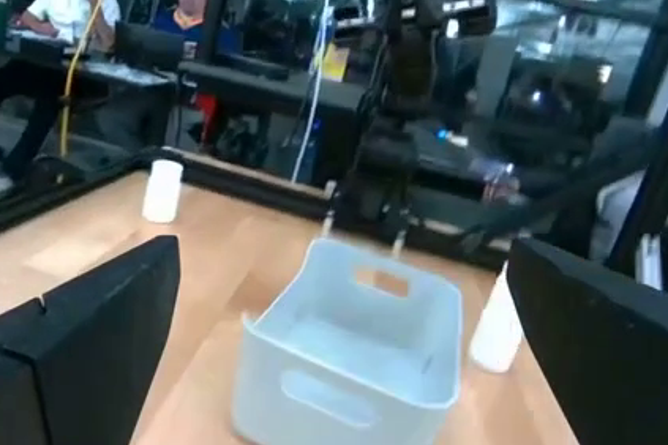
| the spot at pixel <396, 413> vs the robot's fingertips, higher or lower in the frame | lower |
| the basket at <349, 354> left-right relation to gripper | right |
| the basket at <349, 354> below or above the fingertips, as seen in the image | below |
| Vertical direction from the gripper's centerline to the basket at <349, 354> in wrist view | down |
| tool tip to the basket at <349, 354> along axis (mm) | 277 |
